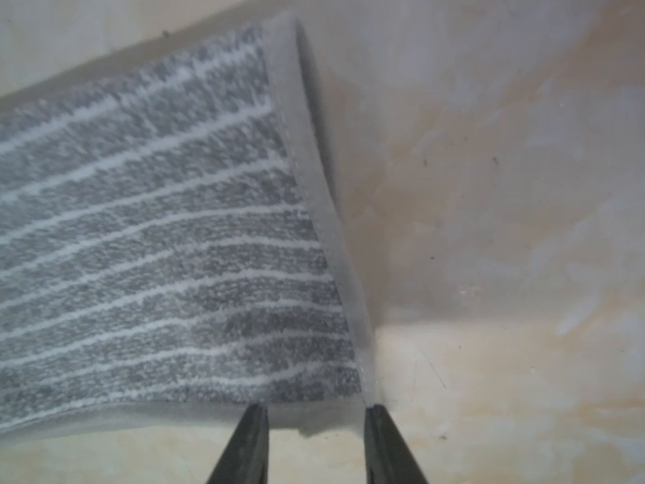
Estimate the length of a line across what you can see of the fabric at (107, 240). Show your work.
Real span ≈ 11.4 cm
Edges: (84, 84), (132, 403)
Span in pixels = √((132 − 84)² + (403 − 84)²) = 323 px
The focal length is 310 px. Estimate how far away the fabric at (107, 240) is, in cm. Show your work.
Depth = focal length × real span ÷ span in pixels = 310 × 11.4 ÷ 323 = 10.9 cm
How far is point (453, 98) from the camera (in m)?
0.09
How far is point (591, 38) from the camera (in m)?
0.08
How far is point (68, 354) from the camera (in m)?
0.12
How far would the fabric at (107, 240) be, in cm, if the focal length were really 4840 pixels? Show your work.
Depth = focal length × real span ÷ span in pixels = 4840 × 11.4 ÷ 323 = 170.8 cm
